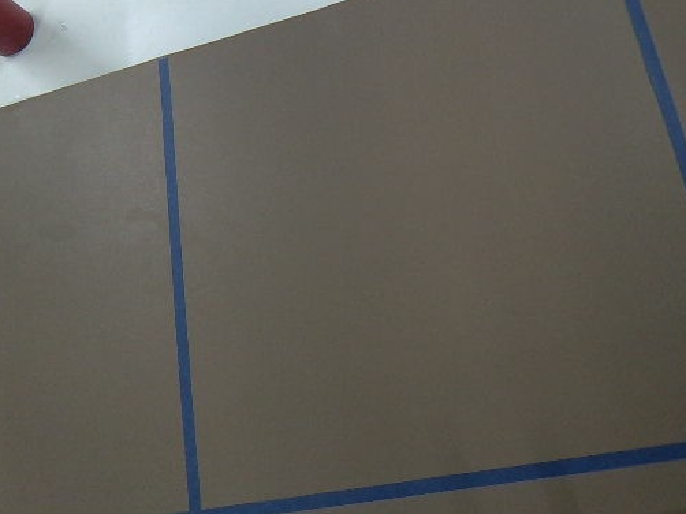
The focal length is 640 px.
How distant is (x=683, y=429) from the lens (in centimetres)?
40.7

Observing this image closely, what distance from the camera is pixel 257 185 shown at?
1.751 feet

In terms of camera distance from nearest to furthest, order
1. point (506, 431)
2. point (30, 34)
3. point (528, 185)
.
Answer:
1. point (506, 431)
2. point (528, 185)
3. point (30, 34)

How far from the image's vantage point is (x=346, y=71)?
0.53 m

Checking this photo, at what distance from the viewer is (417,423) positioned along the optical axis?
17.96 inches

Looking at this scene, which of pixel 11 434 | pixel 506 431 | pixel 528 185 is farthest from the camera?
pixel 11 434

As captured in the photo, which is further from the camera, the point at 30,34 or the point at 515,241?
the point at 30,34

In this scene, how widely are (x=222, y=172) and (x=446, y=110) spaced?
19.6cm

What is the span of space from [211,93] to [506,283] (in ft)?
1.01

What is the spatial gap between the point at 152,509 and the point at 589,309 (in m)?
0.36

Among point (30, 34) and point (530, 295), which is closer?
point (530, 295)

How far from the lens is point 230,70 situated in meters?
0.57

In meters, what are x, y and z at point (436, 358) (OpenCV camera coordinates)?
(0.068, 0.074, 0.461)

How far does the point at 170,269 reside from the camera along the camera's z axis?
1.771ft

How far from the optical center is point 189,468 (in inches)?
19.63

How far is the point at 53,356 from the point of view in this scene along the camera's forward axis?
0.55 m

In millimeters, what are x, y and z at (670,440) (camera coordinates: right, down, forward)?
(211, 119, 408)

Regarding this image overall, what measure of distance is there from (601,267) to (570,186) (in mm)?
63

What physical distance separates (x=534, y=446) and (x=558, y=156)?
0.21m

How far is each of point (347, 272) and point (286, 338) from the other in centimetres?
7.0

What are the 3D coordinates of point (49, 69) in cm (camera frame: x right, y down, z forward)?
(-34.5, -22.2, 75.2)

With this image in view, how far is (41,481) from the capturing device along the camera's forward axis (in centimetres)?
53.2

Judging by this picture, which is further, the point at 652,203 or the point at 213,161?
the point at 213,161
